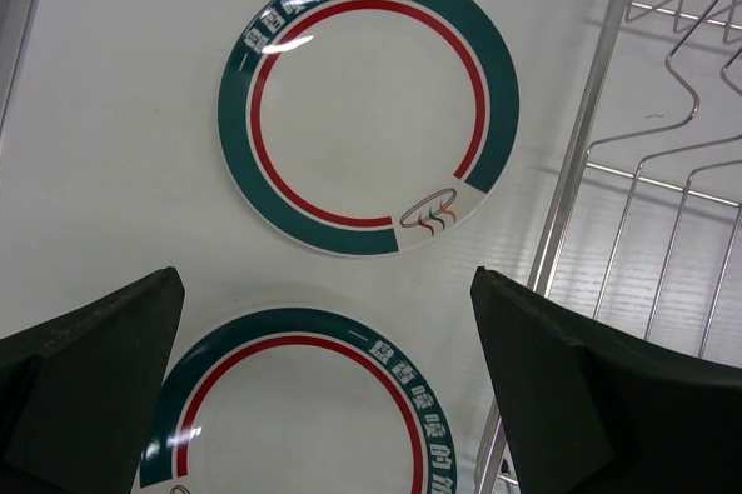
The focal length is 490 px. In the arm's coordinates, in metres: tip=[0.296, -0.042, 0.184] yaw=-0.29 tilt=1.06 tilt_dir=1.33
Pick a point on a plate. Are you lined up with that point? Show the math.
Plate: pixel (371, 94)
Spot straight below the gripper: (359, 296)
Gap right in the image ≈ 0.010 m
Gap up in the image ≈ 0.138 m
Image right, in the arm's axes = (cos(yaw), sin(yaw)) = (cos(-0.29), sin(-0.29)) = (0.958, -0.286)
Image up, in the arm's axes = (-sin(yaw), cos(yaw)) = (0.286, 0.958)
Move = gap right · image right + gap up · image up = 0.010 · (0.958, -0.286) + 0.138 · (0.286, 0.958) = (0.049, 0.129) m
Goal = tip + move = (0.296, -0.042) + (0.049, 0.129) = (0.345, 0.087) m
Length of the move = √(0.049² + 0.129²) = 0.138 m
Lined up (within 0.02 m)? 0.138 ≥ 0.02, so no
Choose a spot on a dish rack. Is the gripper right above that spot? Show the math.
Dish rack: pixel (637, 253)
Spot straight below the gripper: (359, 296)
Gap right in the image ≈ 0.177 m
Gap up in the image ≈ 0.025 m
Image right, in the arm's axes = (cos(yaw), sin(yaw)) = (cos(-0.29), sin(-0.29)) = (0.958, -0.286)
Image up, in the arm's axes = (-sin(yaw), cos(yaw)) = (0.286, 0.958)
Move = gap right · image right + gap up · image up = 0.177 · (0.958, -0.286) + 0.025 · (0.286, 0.958) = (0.177, -0.027) m
Goal = tip + move = (0.296, -0.042) + (0.177, -0.027) = (0.473, -0.069) m
Length of the move = √(0.177² + (-0.027)²) = 0.179 m
Lined up (within 0.02 m)? 0.179 ≥ 0.02, so no
